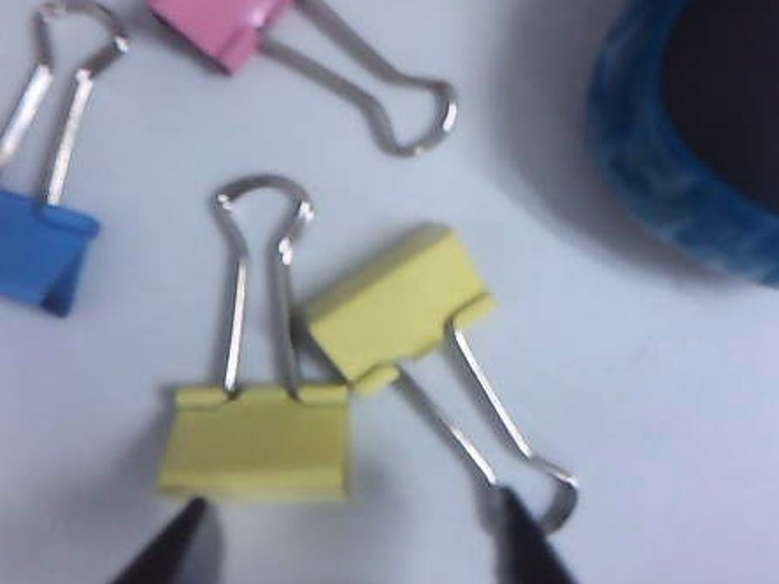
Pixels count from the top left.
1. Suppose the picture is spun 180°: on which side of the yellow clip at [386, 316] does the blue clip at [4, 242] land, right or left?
right
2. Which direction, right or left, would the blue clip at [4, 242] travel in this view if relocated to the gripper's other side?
right
